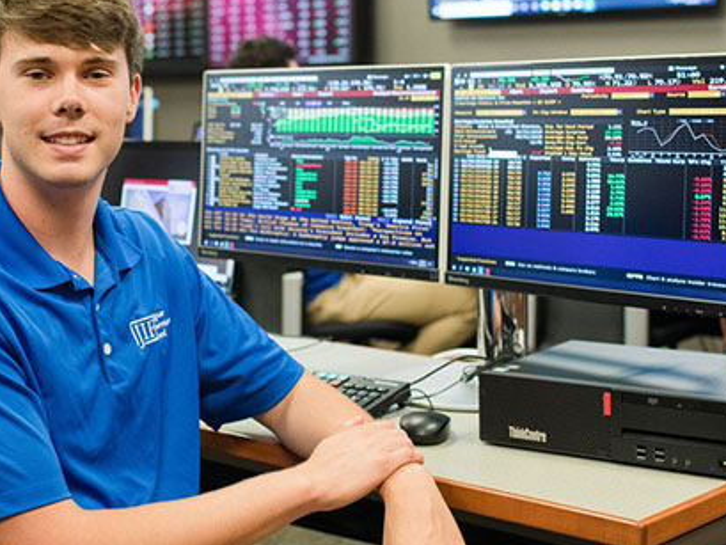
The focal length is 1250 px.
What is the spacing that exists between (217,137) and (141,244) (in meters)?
0.86

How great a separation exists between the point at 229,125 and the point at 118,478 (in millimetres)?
1095

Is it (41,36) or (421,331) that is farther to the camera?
(421,331)

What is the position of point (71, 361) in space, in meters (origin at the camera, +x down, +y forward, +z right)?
(0.10, 1.33, -0.31)

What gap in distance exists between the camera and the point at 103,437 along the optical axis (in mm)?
1350

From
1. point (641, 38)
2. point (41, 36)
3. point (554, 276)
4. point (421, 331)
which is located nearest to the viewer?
point (41, 36)

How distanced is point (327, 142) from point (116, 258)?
81 cm

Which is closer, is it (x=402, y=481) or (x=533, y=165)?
(x=402, y=481)

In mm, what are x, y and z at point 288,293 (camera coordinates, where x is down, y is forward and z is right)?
(45, 2660, -159)

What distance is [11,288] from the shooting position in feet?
4.26

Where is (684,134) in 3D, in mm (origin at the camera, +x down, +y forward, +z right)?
(-191, 1755, 440)

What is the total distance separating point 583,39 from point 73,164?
148 inches

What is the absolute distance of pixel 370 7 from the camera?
5.44 m

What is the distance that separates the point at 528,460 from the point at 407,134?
0.70 metres

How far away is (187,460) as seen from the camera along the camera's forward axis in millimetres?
1503

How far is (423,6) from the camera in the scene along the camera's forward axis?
530 cm

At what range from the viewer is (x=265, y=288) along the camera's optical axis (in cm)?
270

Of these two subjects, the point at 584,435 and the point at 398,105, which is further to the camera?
the point at 398,105

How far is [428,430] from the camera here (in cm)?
165

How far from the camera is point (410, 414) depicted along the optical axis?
67.0 inches

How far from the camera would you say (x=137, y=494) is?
1394 millimetres

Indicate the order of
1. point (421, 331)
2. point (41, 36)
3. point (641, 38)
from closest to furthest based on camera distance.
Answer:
1. point (41, 36)
2. point (421, 331)
3. point (641, 38)

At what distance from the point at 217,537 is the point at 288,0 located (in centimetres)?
442
